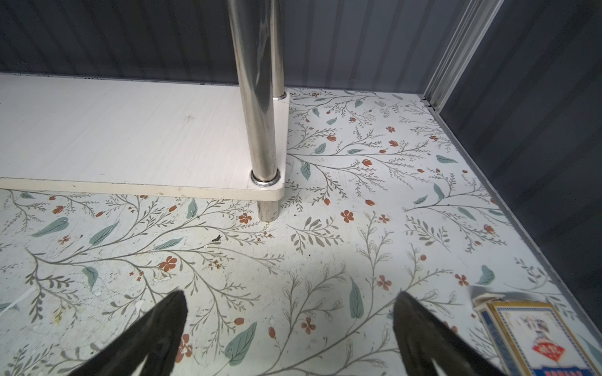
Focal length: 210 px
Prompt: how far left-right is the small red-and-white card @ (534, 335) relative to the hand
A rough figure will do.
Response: 21 cm right

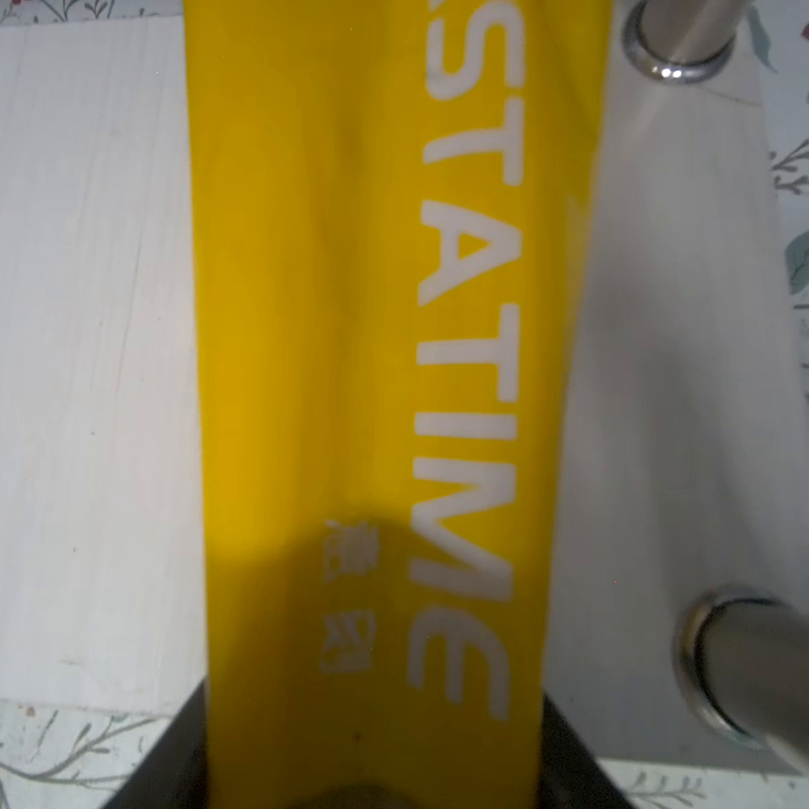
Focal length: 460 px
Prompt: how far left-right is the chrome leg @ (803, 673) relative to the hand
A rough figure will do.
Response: 7 cm right

